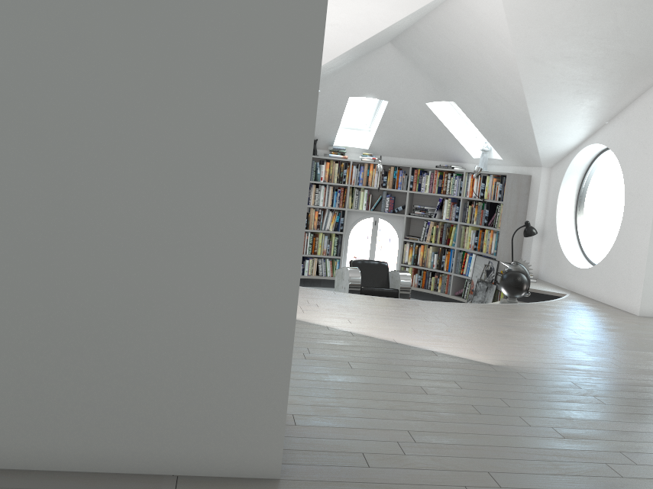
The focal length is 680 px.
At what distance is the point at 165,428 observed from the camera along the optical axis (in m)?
2.38

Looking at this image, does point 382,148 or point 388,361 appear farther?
point 382,148

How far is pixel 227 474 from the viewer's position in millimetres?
2437

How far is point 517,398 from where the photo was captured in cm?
372

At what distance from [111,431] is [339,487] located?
83 cm

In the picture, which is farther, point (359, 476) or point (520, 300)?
point (520, 300)

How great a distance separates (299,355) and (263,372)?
5.63ft

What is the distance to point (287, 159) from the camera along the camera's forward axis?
91.8 inches

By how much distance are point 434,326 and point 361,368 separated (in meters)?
1.50

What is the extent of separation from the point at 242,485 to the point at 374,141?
8.64 metres

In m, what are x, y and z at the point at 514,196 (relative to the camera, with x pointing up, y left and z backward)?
(0.65, -2.54, -9.19)

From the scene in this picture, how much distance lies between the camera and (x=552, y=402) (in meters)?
3.72

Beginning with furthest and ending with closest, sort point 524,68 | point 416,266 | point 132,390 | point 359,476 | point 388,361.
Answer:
point 416,266 > point 524,68 > point 388,361 > point 359,476 > point 132,390

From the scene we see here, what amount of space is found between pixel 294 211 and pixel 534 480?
56.4 inches

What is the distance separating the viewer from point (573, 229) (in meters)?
8.71

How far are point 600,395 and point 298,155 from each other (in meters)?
2.61

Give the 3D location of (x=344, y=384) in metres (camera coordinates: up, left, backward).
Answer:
(-0.75, -0.09, -3.64)

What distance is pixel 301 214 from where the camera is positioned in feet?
7.75

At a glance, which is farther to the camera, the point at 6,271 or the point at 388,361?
the point at 388,361

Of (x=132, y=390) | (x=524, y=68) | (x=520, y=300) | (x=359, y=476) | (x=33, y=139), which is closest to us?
(x=33, y=139)

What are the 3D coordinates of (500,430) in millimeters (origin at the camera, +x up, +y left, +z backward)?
(-870, -813, -3202)

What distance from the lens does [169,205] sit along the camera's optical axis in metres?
2.29

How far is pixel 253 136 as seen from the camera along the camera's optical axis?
231cm
